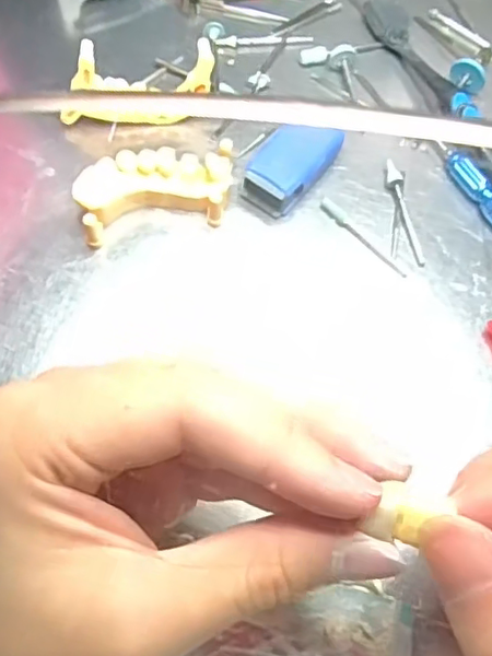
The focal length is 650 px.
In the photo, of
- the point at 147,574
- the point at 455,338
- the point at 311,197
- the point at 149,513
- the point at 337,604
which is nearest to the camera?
the point at 147,574

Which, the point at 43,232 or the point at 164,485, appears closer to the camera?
the point at 164,485

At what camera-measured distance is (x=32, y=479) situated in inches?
5.41

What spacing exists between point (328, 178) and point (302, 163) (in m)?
0.019

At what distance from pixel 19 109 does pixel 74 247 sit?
73mm

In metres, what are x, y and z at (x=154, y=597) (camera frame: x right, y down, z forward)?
(-0.020, 0.058, 0.139)

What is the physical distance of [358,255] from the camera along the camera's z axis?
0.261 m

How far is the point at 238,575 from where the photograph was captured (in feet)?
0.465

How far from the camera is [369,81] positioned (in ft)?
1.001

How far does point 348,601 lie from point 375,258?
128 millimetres

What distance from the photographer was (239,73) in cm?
30.0

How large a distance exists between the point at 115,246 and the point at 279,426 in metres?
0.141

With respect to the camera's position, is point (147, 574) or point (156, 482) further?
point (156, 482)

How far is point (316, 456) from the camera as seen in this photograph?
13.9cm

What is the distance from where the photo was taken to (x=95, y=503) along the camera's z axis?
0.478 ft

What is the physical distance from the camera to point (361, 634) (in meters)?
0.195

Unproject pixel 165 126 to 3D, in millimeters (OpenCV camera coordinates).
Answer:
(-35, -88, 285)

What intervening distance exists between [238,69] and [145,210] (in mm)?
91

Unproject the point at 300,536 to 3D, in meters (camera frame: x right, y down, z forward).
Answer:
(0.012, 0.046, 0.145)

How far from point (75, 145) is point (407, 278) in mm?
150

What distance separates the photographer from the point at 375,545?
144mm

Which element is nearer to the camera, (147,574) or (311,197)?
(147,574)

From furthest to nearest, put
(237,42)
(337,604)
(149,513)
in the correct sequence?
1. (237,42)
2. (337,604)
3. (149,513)
